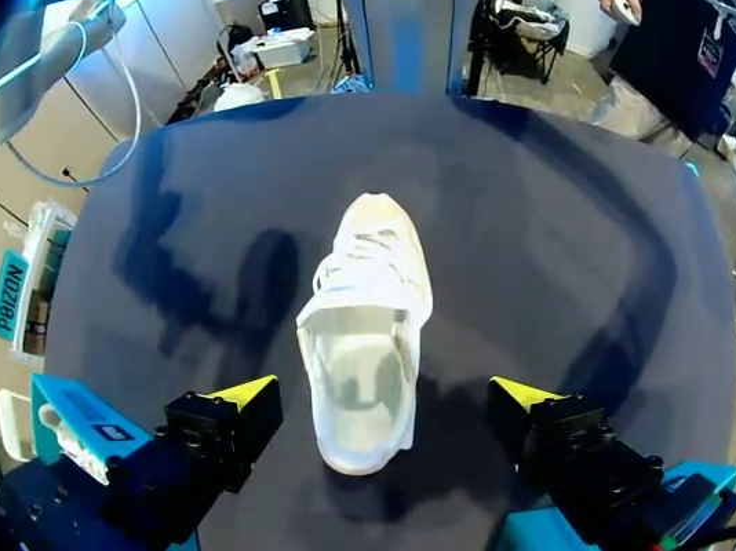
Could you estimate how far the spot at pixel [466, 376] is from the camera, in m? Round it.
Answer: 0.29 m from the camera.
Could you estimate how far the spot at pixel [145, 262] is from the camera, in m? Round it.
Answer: 0.41 m from the camera.
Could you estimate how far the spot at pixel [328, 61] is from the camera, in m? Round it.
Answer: 1.82 m from the camera.
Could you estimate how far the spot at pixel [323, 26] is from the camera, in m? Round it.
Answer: 2.15 m from the camera.
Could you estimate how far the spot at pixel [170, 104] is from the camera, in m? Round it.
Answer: 1.65 m from the camera.
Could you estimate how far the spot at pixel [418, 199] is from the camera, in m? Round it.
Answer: 0.37 m from the camera.
